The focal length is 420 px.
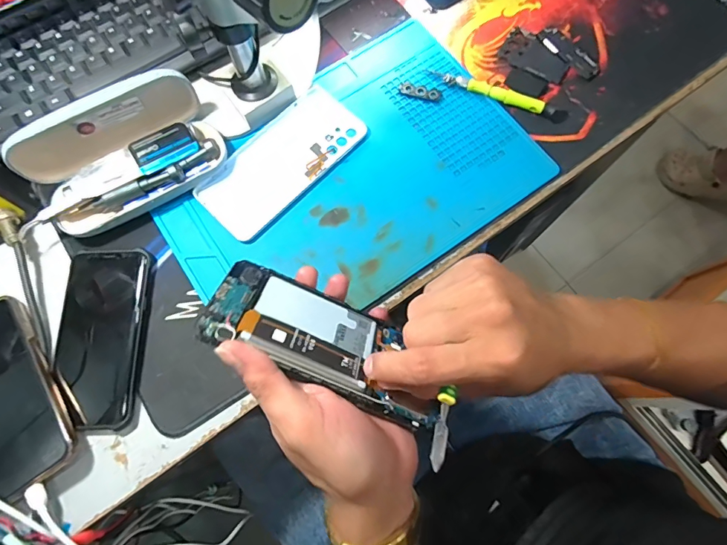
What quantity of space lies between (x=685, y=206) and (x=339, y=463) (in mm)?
1278

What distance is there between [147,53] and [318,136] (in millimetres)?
169

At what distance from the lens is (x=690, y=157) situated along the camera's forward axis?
1096 millimetres

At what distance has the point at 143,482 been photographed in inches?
12.95

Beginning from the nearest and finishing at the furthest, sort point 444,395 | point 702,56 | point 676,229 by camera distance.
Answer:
point 444,395 → point 702,56 → point 676,229

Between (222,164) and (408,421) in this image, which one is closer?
(408,421)

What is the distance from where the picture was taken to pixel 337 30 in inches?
17.69

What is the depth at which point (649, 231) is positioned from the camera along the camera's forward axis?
3.606 feet

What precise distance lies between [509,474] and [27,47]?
60.3 cm

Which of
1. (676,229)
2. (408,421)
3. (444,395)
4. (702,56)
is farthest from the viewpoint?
(676,229)

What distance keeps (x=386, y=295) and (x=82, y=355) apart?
0.33 metres

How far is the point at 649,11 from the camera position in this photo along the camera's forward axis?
0.44 m

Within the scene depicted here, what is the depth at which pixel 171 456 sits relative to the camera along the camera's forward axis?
13.14 inches

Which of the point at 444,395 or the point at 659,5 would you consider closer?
the point at 444,395

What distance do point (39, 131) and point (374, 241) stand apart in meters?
0.29

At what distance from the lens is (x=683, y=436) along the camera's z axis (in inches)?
26.37

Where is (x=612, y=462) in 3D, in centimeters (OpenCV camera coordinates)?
(25.5, 19.5, 43.2)

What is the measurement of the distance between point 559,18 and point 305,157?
0.31 meters

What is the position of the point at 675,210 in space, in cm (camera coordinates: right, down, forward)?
(82.3, -16.4, 111.5)

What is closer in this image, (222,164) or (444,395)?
(444,395)

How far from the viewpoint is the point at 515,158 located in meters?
0.40

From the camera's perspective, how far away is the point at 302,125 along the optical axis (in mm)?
413

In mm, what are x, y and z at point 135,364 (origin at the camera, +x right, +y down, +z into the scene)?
(-190, 77, 353)
